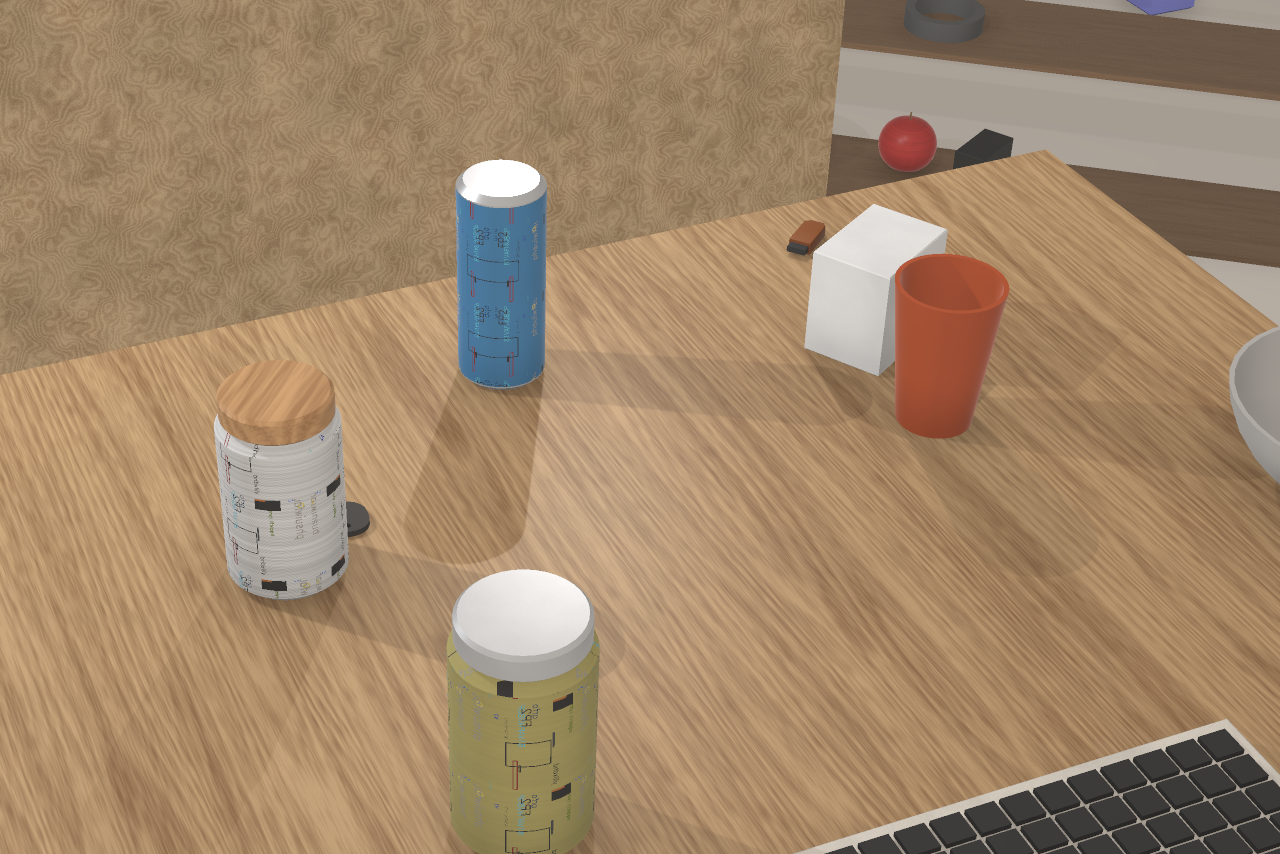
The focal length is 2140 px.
Depth ordering question: the jar at pixel [522, 714] in front of the plug at pixel [806, 237] relative to the camera? Answer yes or no.

yes

Which is farther away in this picture, point [674, 18] or the can at pixel [501, 273]?

point [674, 18]

Is the box at pixel [864, 286] less than 3 metres from the camera? Answer yes or no.

yes

What is the depth value of point [535, 614]? Use m.

0.94

How much distance separates the camera from point [545, 714]? Use m.

0.93

How far into the scene is point [398, 321], counting from the camera? Use m.

1.36

